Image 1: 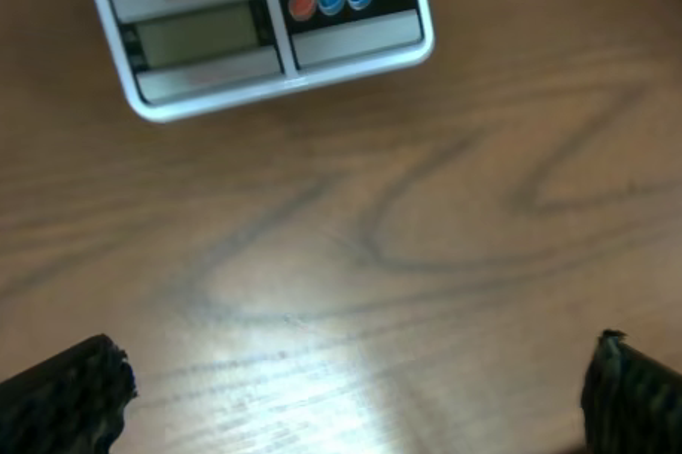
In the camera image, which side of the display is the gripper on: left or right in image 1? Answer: right
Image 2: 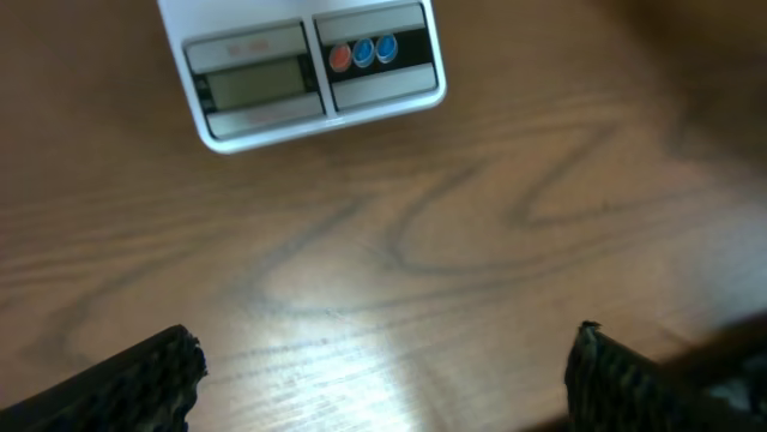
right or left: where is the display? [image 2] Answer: left
